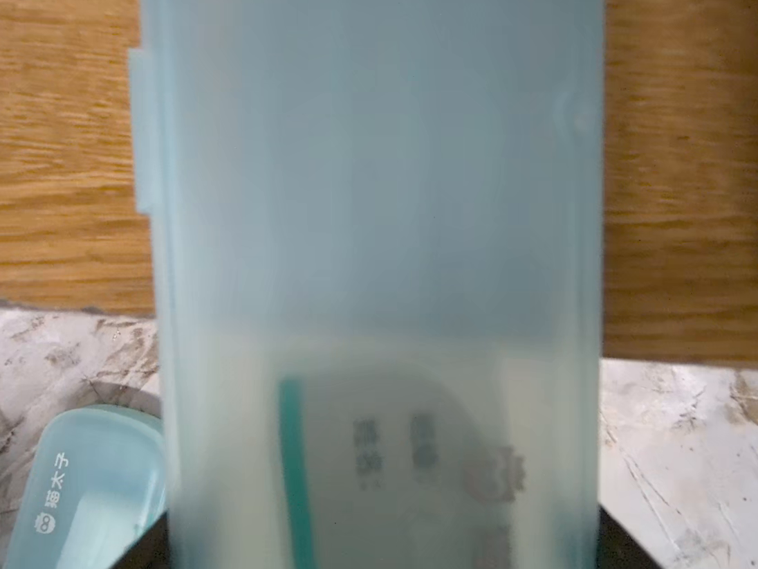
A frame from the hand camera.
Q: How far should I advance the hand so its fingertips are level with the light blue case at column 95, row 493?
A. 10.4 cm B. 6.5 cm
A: A
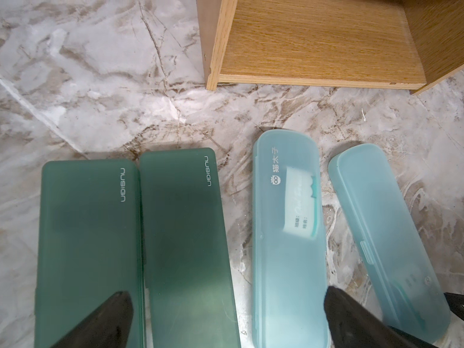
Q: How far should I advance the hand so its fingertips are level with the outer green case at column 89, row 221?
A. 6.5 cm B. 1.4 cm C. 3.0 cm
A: A
